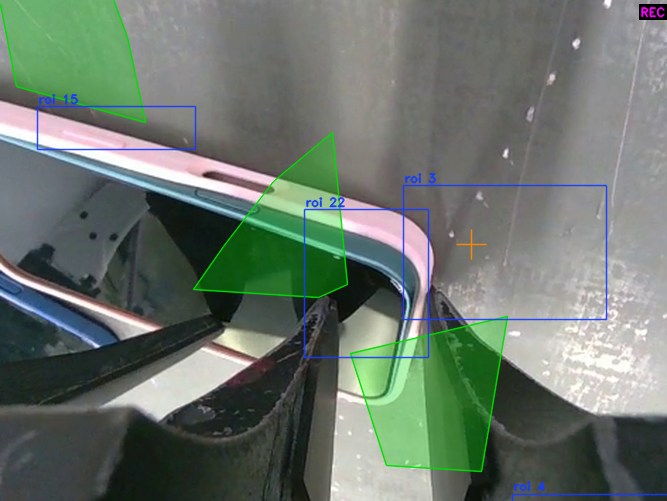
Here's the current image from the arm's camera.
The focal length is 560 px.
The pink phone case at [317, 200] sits 33 millimetres from the gripper's fingertips.
